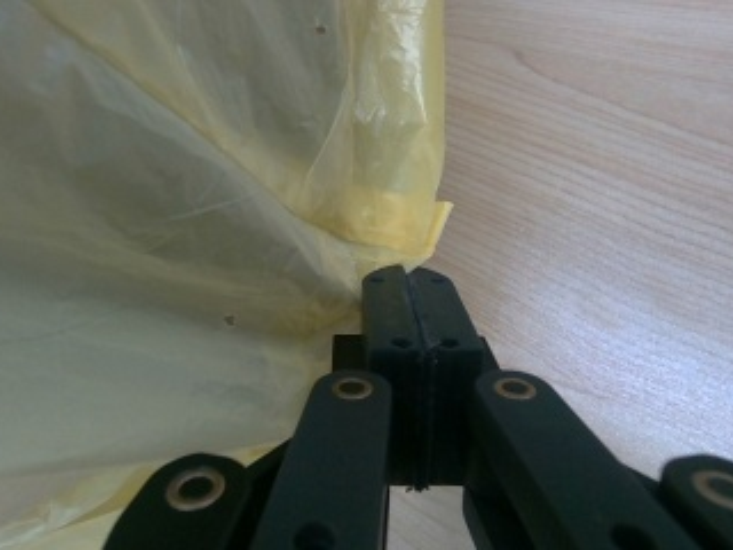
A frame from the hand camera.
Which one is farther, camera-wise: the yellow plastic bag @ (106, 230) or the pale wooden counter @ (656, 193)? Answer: The more distant is the yellow plastic bag.
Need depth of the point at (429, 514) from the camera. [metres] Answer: Depth: 0.141 m.
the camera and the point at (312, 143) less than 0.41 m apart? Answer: Yes
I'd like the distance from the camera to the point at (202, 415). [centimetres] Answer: Close to 15.6 cm.
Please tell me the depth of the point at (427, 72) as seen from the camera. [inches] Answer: Close to 6.4 in.
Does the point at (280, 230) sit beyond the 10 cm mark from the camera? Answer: Yes
